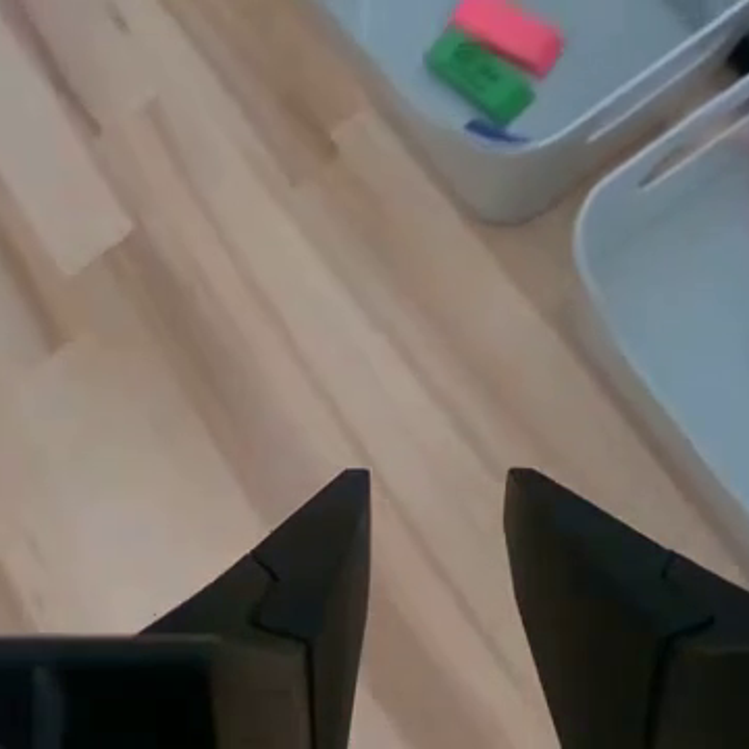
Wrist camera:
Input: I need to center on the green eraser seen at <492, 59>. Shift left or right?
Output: Right, as far as I can tell.
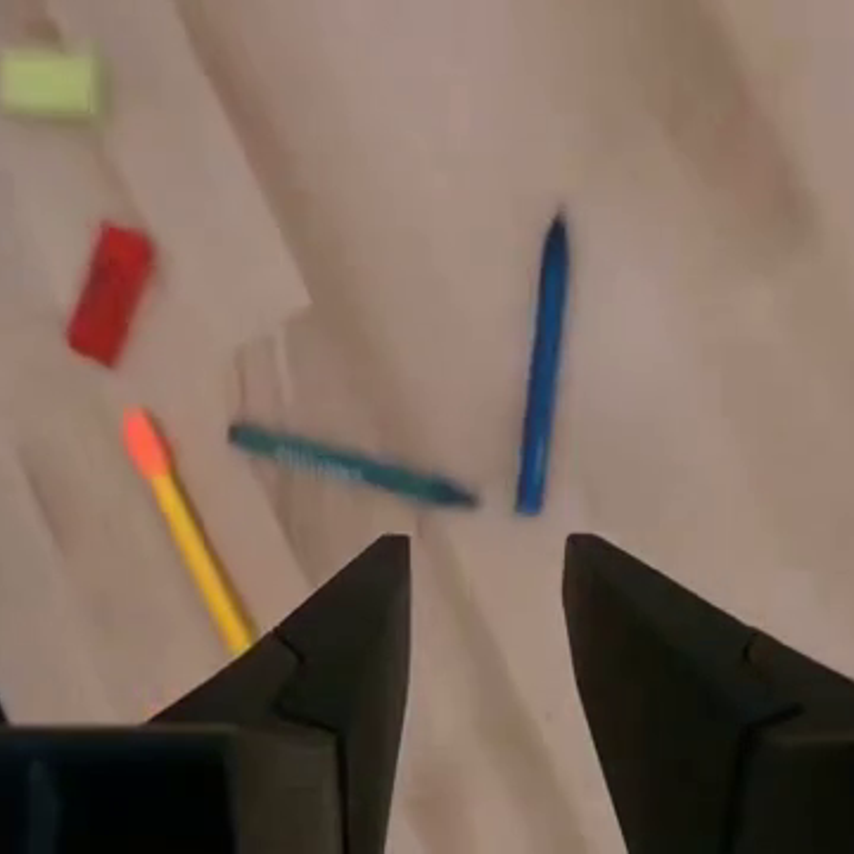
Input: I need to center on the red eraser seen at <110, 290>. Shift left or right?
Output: Left, as far as I can tell.
